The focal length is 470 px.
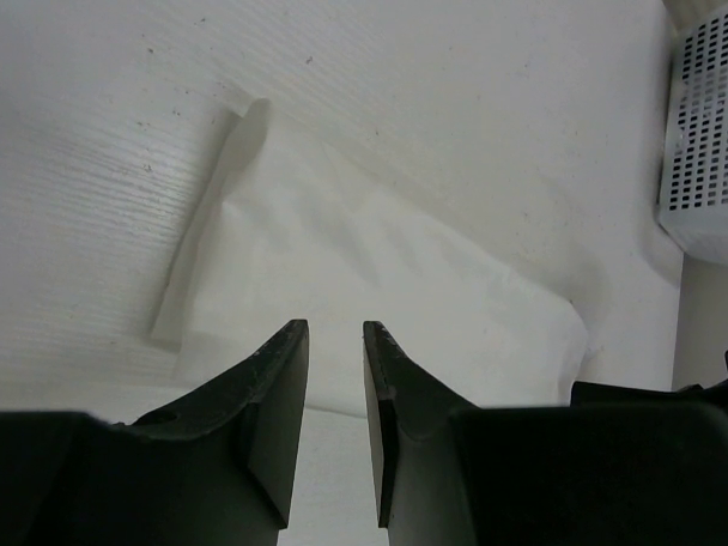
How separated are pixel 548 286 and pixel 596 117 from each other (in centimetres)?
19.4

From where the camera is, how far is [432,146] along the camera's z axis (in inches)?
11.78

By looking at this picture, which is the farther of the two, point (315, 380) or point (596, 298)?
point (596, 298)

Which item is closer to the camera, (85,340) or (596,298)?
(85,340)

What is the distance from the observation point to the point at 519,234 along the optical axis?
37.6cm

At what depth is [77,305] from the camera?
6.43 inches

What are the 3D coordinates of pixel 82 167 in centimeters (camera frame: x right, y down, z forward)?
(-10.2, -3.8, 16.4)

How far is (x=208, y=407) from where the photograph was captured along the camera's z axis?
79 mm

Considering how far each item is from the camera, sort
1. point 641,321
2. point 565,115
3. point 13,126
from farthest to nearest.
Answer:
point 641,321 → point 565,115 → point 13,126

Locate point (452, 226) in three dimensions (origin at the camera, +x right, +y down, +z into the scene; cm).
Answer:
(5.8, -3.1, 31.4)

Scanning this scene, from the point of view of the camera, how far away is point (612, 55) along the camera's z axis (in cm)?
50.3

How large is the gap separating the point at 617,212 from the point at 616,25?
198 mm

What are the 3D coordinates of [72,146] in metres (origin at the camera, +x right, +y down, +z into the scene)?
(-0.104, -0.045, 0.162)

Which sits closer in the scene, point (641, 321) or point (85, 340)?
point (85, 340)

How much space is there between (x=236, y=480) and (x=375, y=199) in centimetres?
19.3

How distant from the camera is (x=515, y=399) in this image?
0.38 m

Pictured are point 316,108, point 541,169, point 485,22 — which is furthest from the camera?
point 541,169

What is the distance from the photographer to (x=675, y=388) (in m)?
0.72

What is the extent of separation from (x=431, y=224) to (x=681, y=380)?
66.7 cm

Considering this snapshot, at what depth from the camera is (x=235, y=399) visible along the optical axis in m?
0.08

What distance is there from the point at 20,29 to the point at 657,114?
68.3 cm

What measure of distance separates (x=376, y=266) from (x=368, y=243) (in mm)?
16

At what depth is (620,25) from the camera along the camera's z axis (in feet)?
1.70
